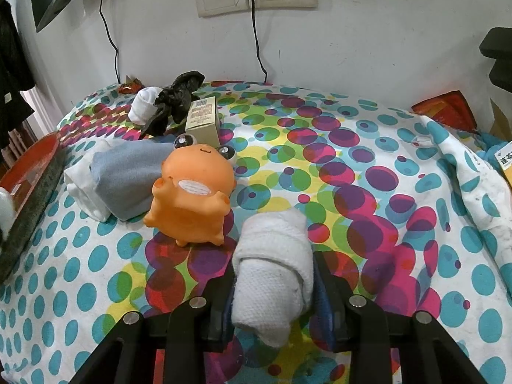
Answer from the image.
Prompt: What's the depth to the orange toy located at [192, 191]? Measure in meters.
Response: 0.117 m

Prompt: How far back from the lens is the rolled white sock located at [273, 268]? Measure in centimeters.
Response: 8.6 cm

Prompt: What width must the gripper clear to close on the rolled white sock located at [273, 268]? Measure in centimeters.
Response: 3.2 cm

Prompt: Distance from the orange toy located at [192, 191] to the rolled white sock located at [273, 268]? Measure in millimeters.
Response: 63 mm

